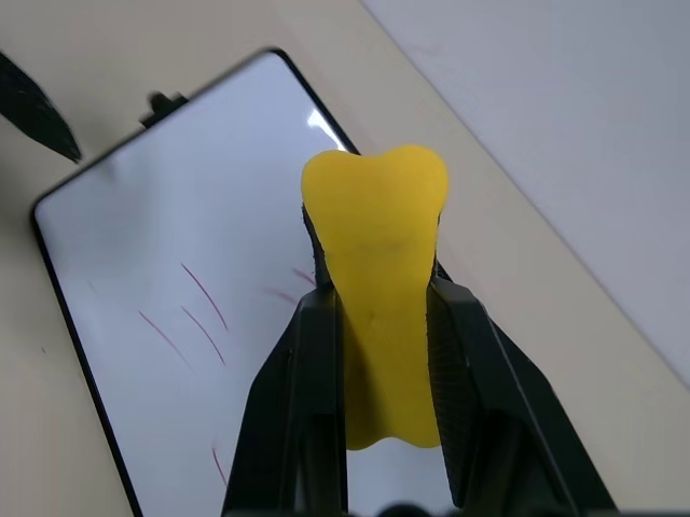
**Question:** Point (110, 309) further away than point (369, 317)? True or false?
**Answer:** True

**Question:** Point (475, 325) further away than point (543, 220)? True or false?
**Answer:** False

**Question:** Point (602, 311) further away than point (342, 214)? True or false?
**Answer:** True

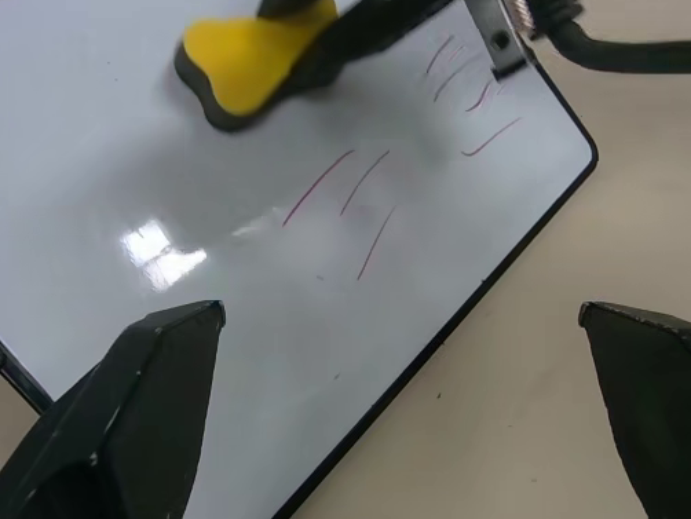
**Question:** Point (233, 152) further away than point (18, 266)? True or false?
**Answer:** True

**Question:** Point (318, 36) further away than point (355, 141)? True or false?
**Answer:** False

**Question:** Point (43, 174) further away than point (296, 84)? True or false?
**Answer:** False

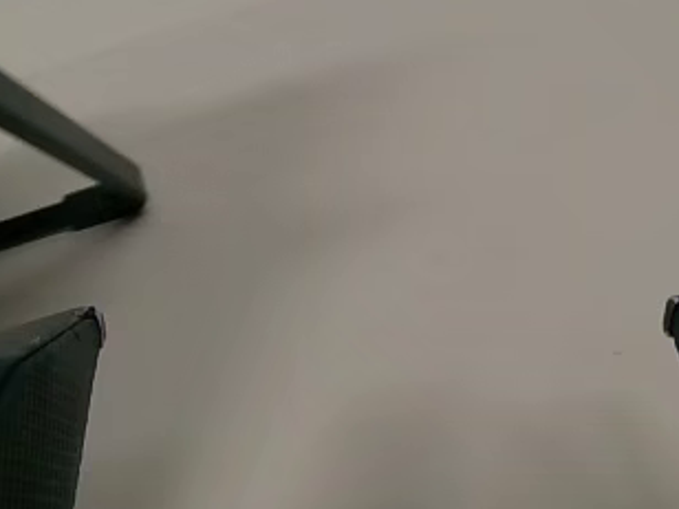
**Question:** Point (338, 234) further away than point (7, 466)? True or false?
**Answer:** True

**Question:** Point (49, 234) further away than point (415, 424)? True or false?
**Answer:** True

